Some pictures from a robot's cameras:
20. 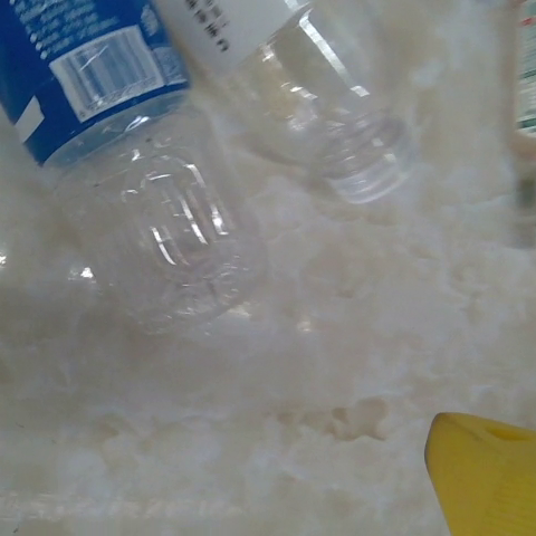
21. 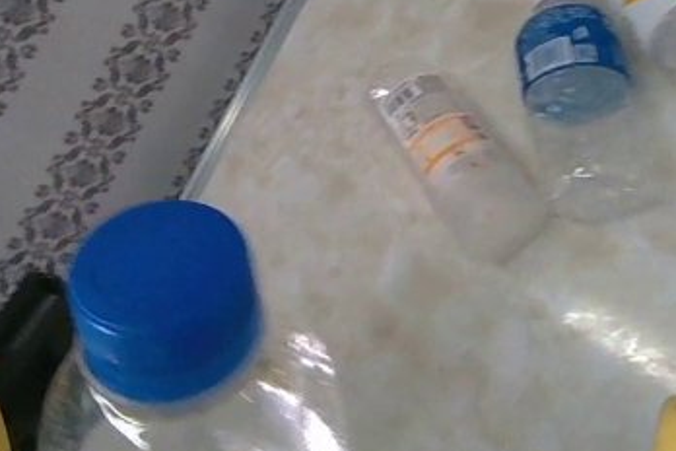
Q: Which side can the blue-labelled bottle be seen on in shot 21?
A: right
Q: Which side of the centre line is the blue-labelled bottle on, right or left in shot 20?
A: left
